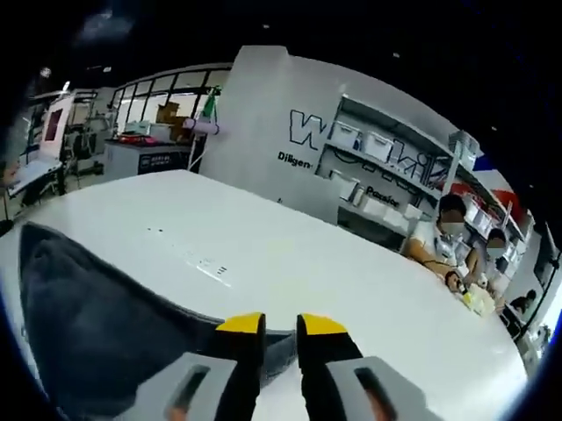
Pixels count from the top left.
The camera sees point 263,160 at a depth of 2.48 m.
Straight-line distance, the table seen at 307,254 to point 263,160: 2.21 m.
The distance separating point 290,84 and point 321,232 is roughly 2.36 m.
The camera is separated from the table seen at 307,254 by 0.55 m.
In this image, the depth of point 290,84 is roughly 2.01 m.
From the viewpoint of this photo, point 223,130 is 2.39 m away.
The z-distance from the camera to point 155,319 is 0.19 m.
